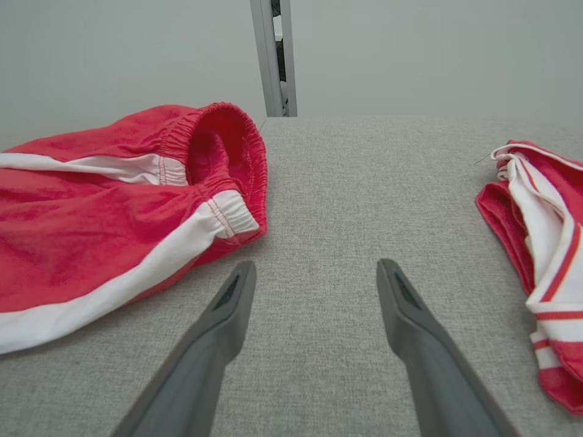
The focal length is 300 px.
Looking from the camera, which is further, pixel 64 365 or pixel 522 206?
pixel 522 206

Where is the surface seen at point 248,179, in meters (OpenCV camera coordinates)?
(-0.031, -0.027, 0.217)

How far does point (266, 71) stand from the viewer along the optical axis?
2.050ft

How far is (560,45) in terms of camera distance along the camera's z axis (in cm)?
52.5

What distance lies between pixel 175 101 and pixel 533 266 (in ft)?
2.26

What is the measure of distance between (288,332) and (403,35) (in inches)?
23.92

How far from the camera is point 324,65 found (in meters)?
0.61

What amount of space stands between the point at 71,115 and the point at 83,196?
2.110ft

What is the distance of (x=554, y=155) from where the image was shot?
0.19 m

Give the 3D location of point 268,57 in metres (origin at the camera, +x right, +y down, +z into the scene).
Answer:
(-0.045, -0.311, 0.609)

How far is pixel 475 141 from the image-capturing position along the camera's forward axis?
28.5cm

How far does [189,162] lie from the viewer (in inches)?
8.26

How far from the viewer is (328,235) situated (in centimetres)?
18.5

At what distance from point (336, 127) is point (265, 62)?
0.36 meters

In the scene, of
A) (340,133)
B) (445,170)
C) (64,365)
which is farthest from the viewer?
(340,133)

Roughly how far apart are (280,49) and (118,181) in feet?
1.68

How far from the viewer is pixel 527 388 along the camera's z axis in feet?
0.36

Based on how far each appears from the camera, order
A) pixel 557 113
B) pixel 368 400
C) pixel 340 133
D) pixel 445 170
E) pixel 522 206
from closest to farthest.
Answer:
pixel 368 400
pixel 522 206
pixel 445 170
pixel 340 133
pixel 557 113

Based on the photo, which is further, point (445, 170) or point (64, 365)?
point (445, 170)

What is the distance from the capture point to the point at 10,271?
16.3cm

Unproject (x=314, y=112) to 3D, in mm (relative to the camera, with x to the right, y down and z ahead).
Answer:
(51, -228, 665)

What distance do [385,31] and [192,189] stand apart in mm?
557

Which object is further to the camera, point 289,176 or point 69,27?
point 69,27
